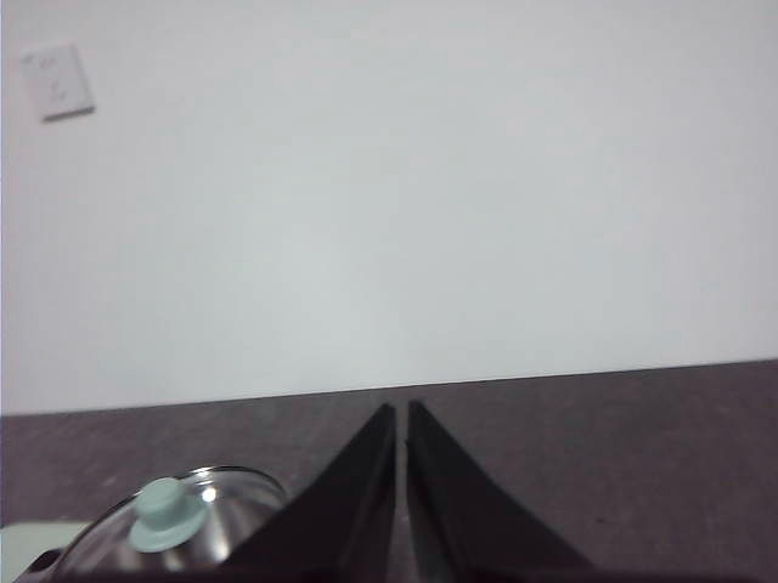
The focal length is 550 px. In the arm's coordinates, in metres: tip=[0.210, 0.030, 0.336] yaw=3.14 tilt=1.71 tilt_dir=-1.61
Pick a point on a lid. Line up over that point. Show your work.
Lid: at (185, 522)
Going straight down, the gripper lands: below the picture
Gap right in the picture ≈ -0.164 m
Gap up in the picture ≈ 0.196 m
Picture right, in the arm's axes = (cos(yaw), sin(yaw)) = (cos(3.14), sin(3.14)) = (-1.000, 0.002)
Picture up, in the arm's axes = (-sin(yaw), cos(yaw)) = (-0.002, -1.000)
Move = gap right × picture right + gap up × picture up = -0.164 × (-1.000, 0.002) + 0.196 × (-0.002, -1.000) = (0.164, -0.196) m
New position = tip + move = (0.210, 0.030) + (0.164, -0.196) = (0.374, -0.166) m
Length of the move = √(0.164² + (-0.196)²) = 0.256 m
Already lined up (within 0.02 m)? 0.256 ≥ 0.02, so no
